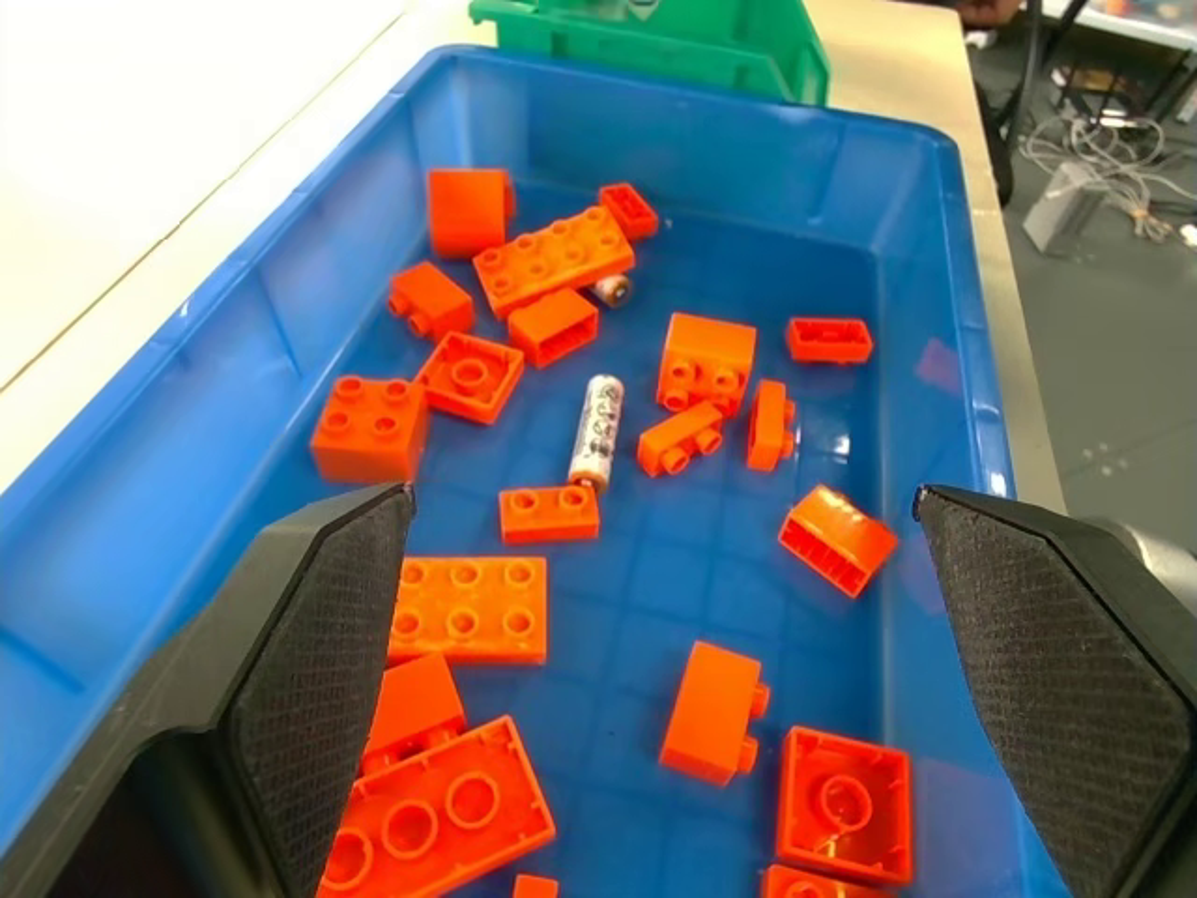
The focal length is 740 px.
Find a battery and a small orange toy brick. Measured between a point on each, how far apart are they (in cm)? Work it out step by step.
Battery: at (591, 459), depth: about 23.6 cm
Small orange toy brick: at (707, 747), depth: about 18.1 cm
Difference across the image: about 7.6 cm
Depth difference = 23.6 - 18.1 = 5.5 cm
Total distance = sqrt(difference across the image^2 + depth difference^2) = sqrt(7.6^2 + 5.5^2) = 9.4 cm
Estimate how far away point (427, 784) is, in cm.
17.4
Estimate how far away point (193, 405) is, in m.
0.205
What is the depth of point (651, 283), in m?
0.313
